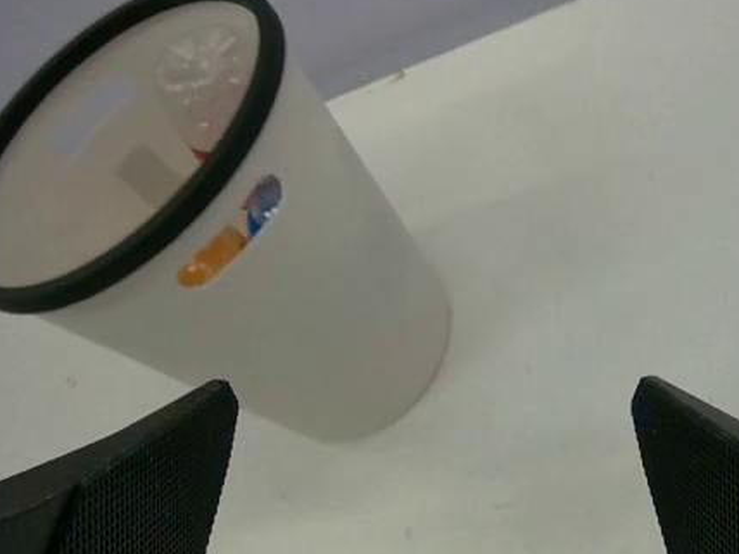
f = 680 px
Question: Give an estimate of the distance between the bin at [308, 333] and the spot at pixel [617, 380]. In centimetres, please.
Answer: roughly 19.0 cm

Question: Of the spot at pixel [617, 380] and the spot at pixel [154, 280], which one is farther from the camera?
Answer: That would be the spot at pixel [617, 380].

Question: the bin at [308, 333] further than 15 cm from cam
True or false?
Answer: true

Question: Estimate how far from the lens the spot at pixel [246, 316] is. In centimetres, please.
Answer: Somewhere near 32.8 cm.

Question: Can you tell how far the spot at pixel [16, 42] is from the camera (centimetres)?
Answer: It's roughly 67.4 cm from the lens.

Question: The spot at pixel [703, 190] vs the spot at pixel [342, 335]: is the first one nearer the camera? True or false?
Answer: false

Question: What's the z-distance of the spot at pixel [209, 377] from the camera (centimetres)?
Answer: About 36.2 cm.

